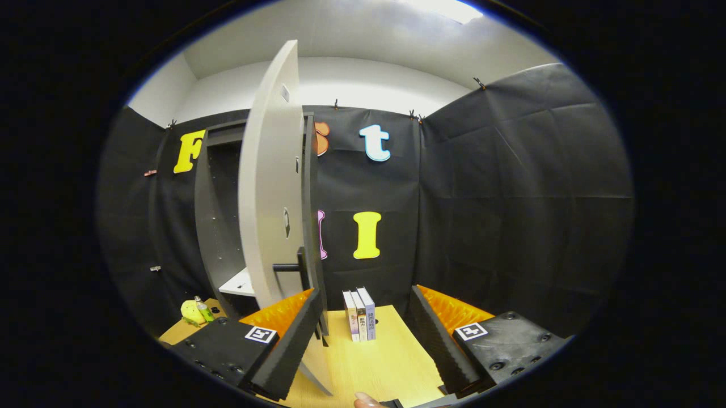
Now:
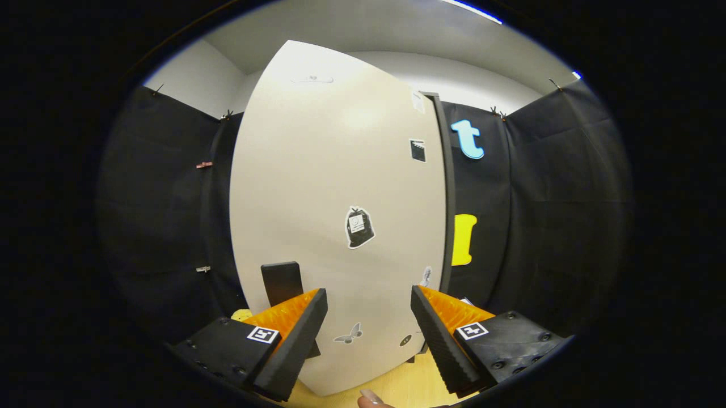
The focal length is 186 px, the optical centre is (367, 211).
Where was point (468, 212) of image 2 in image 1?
[371, 210]
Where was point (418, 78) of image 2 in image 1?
[345, 83]
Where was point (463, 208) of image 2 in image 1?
[366, 206]
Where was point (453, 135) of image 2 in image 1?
[360, 140]
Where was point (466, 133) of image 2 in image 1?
[374, 137]
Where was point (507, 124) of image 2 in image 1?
[422, 126]
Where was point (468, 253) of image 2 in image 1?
[375, 247]
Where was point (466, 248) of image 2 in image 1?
[372, 242]
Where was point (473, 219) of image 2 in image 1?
[377, 215]
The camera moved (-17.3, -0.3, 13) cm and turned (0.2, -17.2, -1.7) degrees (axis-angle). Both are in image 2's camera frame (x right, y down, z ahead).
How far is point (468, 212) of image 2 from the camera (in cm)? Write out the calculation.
Same point in image 1: (371, 210)
Lens distortion: too large to triangulate
Depth by eye ≈ 79.3 cm
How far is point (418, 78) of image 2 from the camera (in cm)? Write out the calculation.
Same point in image 1: (345, 83)
Lens distortion: too large to triangulate
Depth by eye ≈ 94.9 cm
